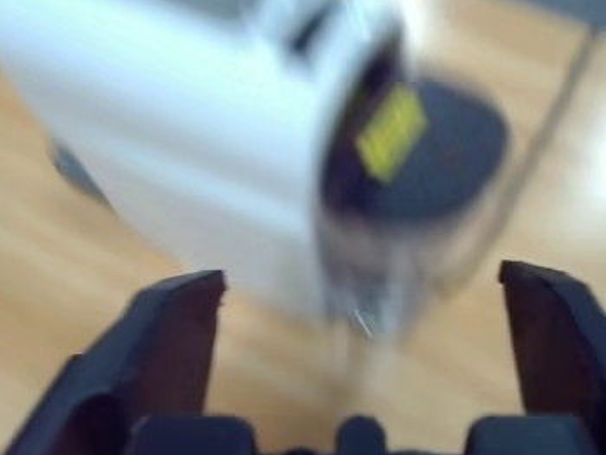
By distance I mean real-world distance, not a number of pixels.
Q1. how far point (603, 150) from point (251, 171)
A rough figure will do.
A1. 0.36 m

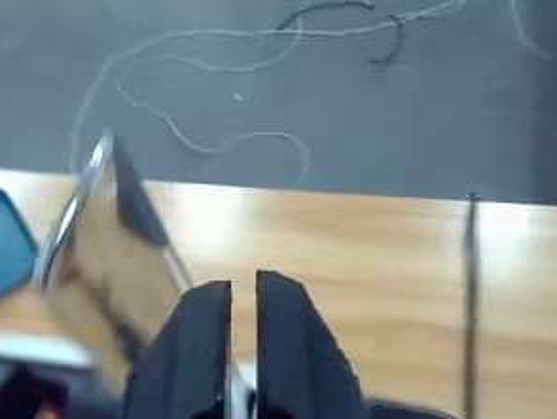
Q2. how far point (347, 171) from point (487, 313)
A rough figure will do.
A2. 1.27 m

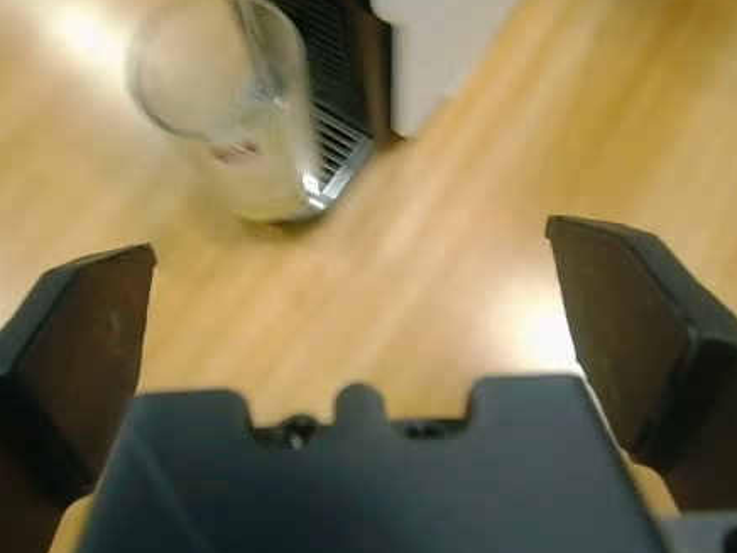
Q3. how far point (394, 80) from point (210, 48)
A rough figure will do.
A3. 0.09 m

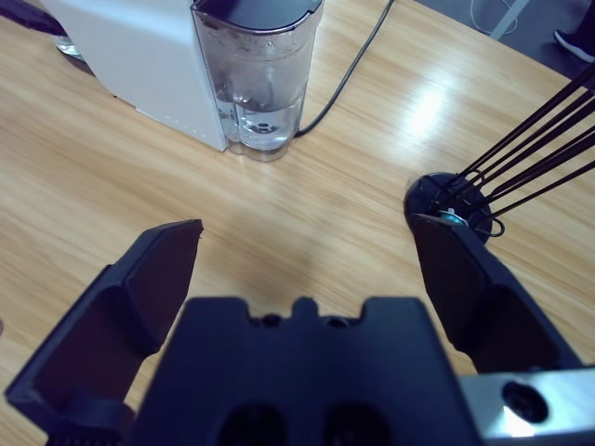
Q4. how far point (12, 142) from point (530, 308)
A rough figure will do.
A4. 0.49 m

